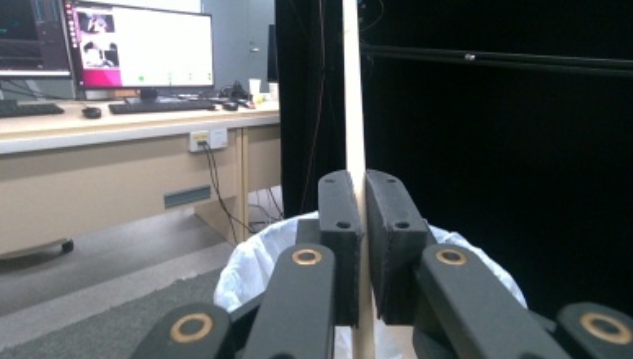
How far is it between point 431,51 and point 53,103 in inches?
59.60

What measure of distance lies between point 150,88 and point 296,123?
29.97 inches

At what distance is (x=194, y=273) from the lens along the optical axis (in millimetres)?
1668

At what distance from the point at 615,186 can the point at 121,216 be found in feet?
5.401

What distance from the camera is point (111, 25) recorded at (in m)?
1.503

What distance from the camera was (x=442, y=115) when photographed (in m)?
1.211

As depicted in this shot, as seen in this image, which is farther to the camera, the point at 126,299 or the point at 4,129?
the point at 126,299

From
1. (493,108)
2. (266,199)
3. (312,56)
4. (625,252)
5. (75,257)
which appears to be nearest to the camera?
(625,252)

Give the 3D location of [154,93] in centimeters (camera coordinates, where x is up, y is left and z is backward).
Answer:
(41.6, 78.9, -172.5)

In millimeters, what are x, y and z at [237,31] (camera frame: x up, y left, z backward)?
(1948, 1043, -4679)

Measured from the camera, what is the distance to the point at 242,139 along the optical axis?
1.664 m

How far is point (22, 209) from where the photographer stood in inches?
47.28

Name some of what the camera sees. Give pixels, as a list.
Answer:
- thin pale wooden stick (353, 108)

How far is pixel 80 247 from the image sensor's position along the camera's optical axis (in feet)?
5.964

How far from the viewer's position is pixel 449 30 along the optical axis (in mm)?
1131

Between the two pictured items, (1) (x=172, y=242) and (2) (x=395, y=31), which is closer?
(2) (x=395, y=31)

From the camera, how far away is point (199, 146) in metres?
1.529
